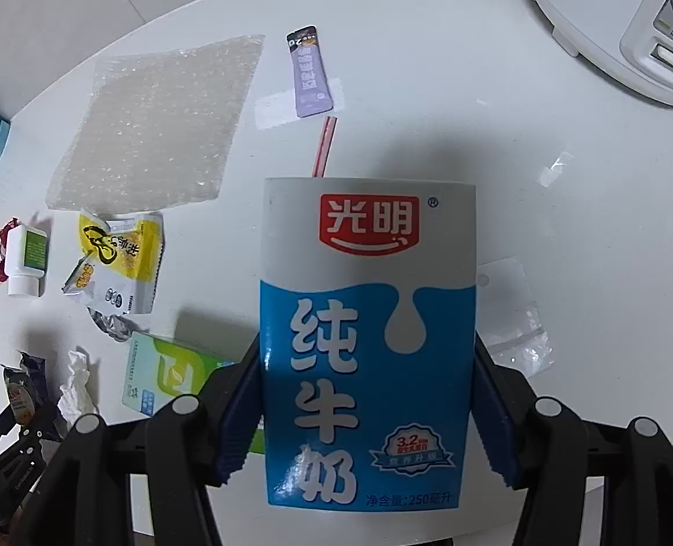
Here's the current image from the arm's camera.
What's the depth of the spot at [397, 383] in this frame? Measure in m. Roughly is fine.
0.10 m, roughly.

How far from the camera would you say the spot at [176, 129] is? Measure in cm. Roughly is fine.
About 27 cm from the camera.

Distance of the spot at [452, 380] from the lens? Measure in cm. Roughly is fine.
About 10 cm from the camera.

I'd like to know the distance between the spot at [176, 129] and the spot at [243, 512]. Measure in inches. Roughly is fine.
12 in or so.

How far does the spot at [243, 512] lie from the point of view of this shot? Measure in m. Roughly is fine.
About 0.21 m.

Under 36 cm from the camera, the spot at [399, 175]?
Yes

